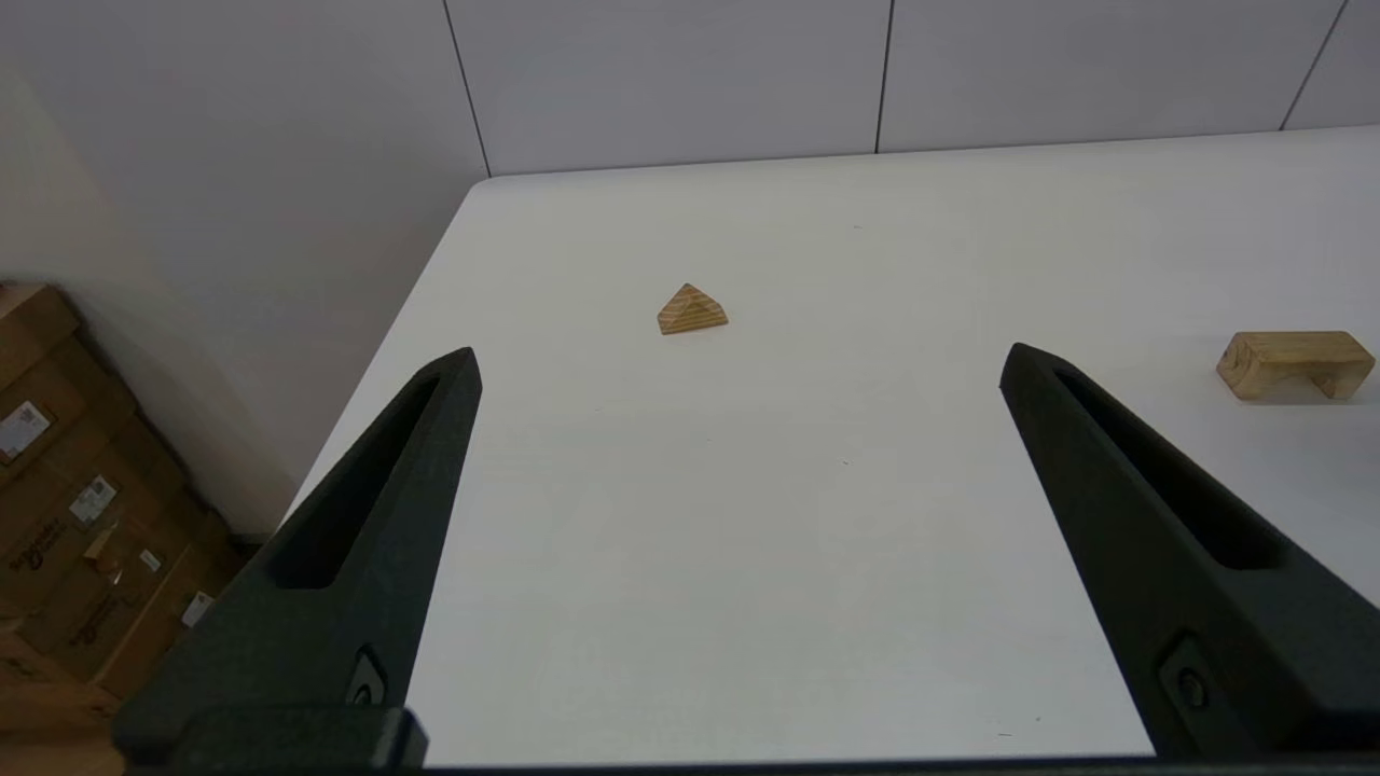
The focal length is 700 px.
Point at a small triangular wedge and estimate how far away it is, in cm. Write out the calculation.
Pixel: (690, 310)
Opposite edges: (658, 313), (717, 302)
Size in the image = √((717 − 658)² + (313 − 302)²) = 60 px
Actual size ≈ 4.2 cm
Distance = focal length × actual size ÷ size in the image = 700 × 4.2 ÷ 60 = 49.0 cm
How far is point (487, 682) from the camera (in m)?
0.307
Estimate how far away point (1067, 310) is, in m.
0.494
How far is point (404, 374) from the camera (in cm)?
47.3
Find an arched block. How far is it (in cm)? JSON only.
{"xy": [1294, 362], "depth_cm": 38.9}
